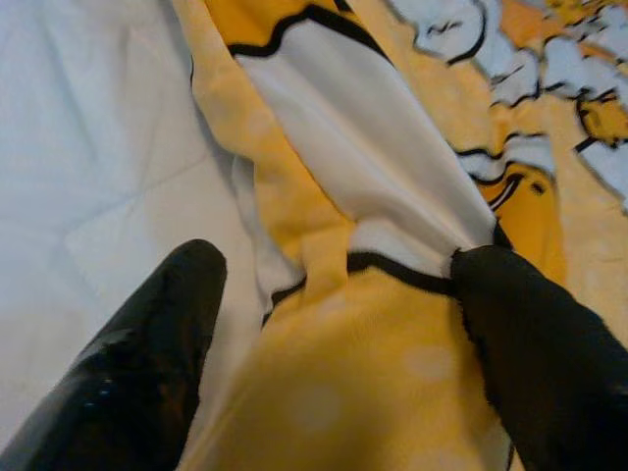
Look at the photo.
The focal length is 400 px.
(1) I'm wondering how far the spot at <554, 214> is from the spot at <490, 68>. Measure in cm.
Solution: The spot at <554, 214> lies at a distance from the spot at <490, 68> of about 15.1 cm.
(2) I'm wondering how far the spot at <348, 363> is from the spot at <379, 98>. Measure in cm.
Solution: The spot at <348, 363> lies at a distance from the spot at <379, 98> of about 7.8 cm.
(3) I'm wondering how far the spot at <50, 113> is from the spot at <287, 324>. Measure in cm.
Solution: The spot at <50, 113> lies at a distance from the spot at <287, 324> of about 13.0 cm.
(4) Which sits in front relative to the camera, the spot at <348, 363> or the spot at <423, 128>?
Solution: The nearer to the camera, of the spot at <348, 363> and the spot at <423, 128>, is the spot at <348, 363>.
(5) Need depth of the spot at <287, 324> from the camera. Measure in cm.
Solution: Measured from the camera, the spot at <287, 324> is 10.2 cm away.
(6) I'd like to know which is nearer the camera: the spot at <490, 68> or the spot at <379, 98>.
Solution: Comparing the spot at <490, 68> and the spot at <379, 98>, the smaller distance from the camera belongs to the spot at <379, 98>.
